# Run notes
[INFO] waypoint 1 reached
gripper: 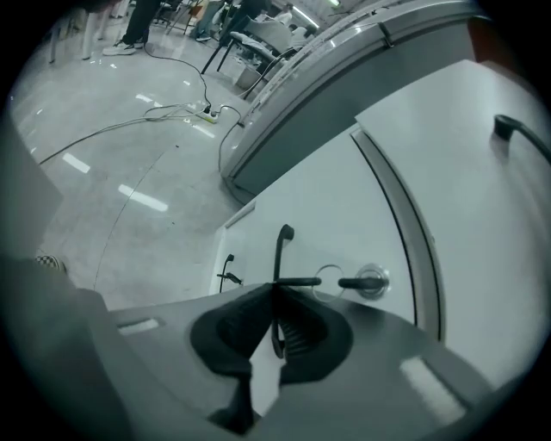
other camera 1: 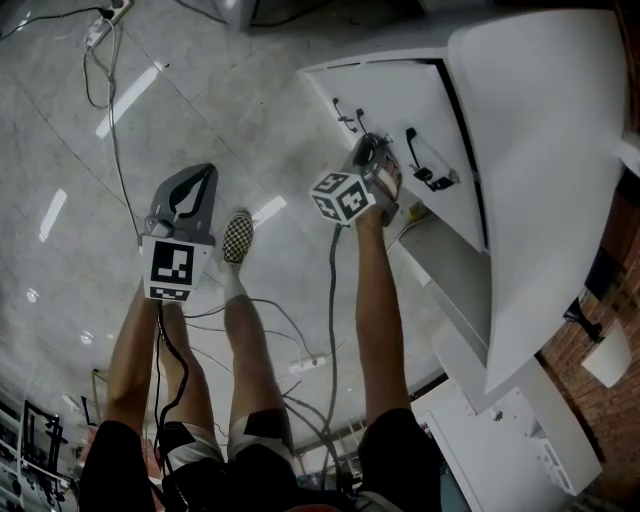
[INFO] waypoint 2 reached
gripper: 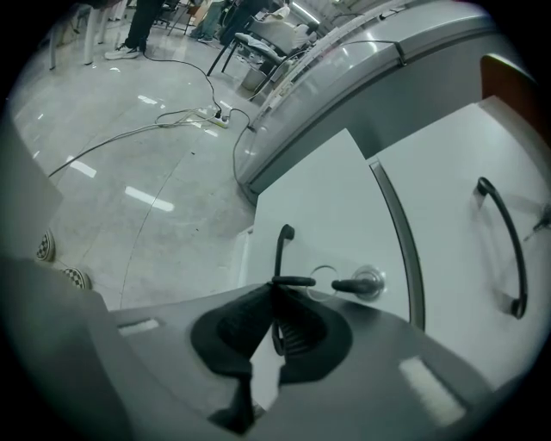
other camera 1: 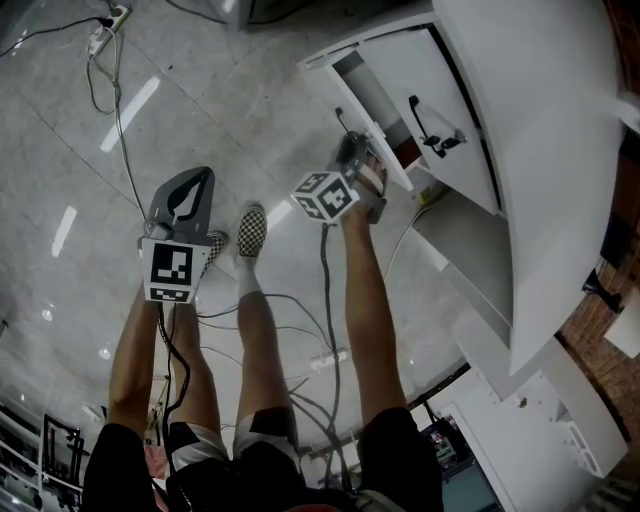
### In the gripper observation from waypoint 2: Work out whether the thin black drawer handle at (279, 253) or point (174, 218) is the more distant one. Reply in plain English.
That would be point (174, 218).

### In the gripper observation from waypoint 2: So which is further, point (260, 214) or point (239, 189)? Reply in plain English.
Point (239, 189) is more distant.

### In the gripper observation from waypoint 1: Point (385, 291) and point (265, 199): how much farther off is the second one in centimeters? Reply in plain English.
Point (265, 199) is farther by 13.9 centimetres.

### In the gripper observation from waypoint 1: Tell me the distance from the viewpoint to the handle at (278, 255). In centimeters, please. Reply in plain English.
I'd say 12.8 centimetres.

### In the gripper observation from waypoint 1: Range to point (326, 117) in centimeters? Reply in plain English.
Roughly 27.4 centimetres.

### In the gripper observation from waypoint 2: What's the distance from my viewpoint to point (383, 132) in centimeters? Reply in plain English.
27.3 centimetres from the camera.

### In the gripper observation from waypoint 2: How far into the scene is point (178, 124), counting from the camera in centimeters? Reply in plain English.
It's about 44.5 centimetres away.

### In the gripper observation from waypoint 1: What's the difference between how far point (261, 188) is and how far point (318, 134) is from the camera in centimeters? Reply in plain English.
Estimated 22.3 centimetres.

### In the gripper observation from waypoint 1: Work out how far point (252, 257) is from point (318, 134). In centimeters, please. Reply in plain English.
Around 36.3 centimetres.

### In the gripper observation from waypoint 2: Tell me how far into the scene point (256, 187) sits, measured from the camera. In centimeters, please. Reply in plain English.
54.7 centimetres or so.

